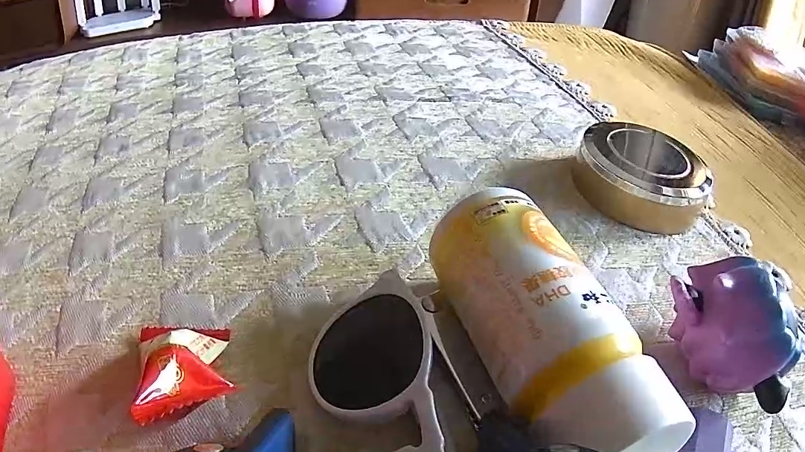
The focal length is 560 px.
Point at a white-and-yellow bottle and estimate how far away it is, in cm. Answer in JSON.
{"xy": [563, 355], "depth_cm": 14.5}
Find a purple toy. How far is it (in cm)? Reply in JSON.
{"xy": [733, 328], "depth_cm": 16.2}
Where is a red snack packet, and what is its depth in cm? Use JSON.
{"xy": [178, 378], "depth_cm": 15.3}
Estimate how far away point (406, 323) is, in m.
0.162
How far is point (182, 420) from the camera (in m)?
0.166
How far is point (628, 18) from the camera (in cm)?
155.7
